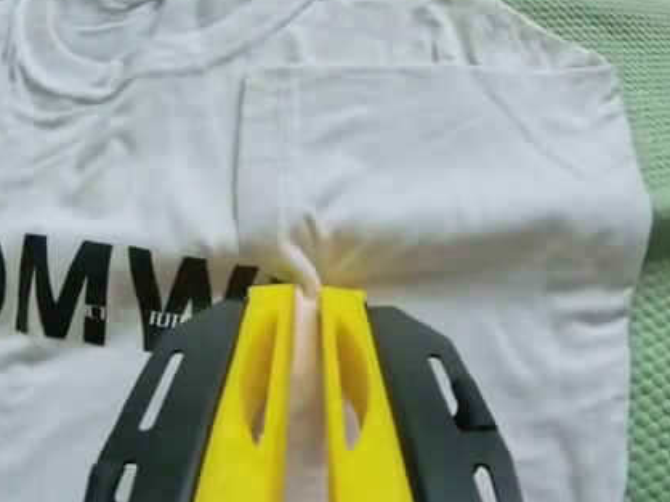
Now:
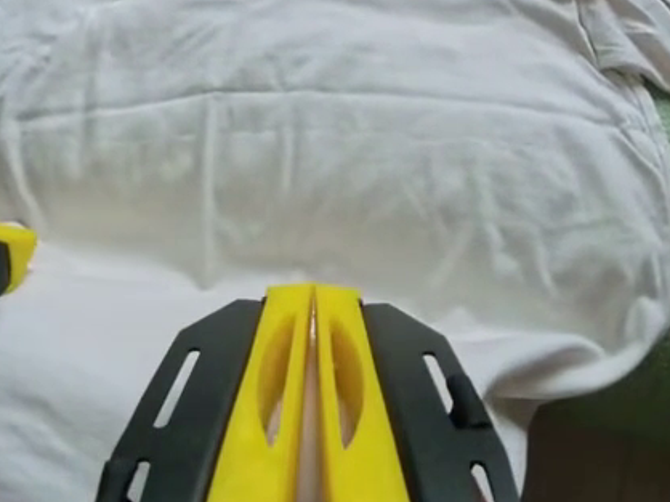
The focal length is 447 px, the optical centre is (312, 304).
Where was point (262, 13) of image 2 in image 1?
[8, 482]
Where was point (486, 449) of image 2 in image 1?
on the gripper
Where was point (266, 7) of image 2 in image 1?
[14, 467]
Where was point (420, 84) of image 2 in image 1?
out of view
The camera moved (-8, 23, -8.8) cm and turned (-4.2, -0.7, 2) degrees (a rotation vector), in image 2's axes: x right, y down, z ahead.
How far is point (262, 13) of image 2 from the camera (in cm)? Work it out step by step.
Match in image 1: (8, 482)
Lens distortion: too large to triangulate
Estimated depth ≈ 23.1 cm
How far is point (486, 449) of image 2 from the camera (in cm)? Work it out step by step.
Match in image 1: it moves with the camera, so can't triangulate
Estimated depth ≈ 7.4 cm
